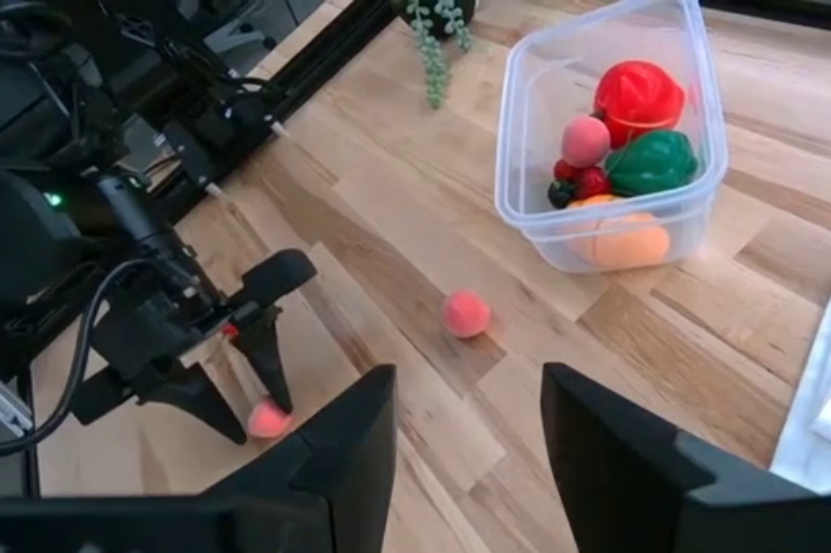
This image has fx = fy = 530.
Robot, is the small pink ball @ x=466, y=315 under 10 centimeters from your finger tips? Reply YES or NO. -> NO.
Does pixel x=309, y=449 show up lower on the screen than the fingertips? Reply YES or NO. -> YES.
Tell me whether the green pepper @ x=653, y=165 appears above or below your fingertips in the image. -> Above.
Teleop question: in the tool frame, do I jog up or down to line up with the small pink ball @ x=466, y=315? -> Down.
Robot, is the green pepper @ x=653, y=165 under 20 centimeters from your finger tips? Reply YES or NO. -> NO.
